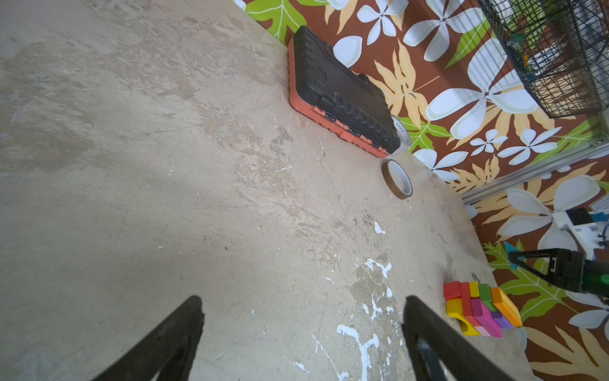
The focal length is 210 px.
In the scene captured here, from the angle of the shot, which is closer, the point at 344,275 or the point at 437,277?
the point at 344,275

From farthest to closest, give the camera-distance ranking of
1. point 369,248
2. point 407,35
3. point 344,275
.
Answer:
point 407,35 → point 369,248 → point 344,275

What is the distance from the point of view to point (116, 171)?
7.09 inches

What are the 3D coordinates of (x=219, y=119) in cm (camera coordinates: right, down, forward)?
(-10.6, -8.1, 27.1)

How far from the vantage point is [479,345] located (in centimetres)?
41.9

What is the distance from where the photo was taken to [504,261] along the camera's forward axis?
2.286ft

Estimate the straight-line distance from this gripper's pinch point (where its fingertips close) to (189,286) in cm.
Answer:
12.8

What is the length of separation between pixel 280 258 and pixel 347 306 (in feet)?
0.35

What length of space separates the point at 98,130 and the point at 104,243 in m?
0.10

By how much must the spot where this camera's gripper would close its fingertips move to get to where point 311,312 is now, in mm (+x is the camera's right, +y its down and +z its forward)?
(10, 76, 139)

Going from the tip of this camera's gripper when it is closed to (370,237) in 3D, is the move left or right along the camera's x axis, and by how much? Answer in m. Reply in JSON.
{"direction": "right", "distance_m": 0.113}

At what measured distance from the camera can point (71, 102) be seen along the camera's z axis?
7.18 inches

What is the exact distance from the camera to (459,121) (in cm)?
61.6

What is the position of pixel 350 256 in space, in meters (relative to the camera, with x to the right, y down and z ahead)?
(0.068, 0.092, 0.307)

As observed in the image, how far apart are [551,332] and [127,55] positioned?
1040 millimetres

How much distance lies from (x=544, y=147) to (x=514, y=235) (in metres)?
0.27

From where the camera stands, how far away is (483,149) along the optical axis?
2.231ft

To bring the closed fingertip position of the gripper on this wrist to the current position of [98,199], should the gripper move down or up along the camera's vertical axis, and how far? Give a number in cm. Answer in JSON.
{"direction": "up", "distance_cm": 4.3}

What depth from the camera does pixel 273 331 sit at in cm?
20.1

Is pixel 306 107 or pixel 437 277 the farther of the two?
pixel 437 277

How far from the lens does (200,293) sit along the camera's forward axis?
0.18m

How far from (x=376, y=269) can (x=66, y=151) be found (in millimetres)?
368

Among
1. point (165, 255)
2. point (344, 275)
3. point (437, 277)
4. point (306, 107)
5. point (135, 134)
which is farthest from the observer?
point (437, 277)

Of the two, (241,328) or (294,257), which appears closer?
(241,328)

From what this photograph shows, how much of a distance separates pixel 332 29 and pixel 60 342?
0.58m

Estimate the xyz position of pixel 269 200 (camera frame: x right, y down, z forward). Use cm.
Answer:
(-4.2, 1.4, 26.3)

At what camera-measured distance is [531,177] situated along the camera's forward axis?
2.359 ft
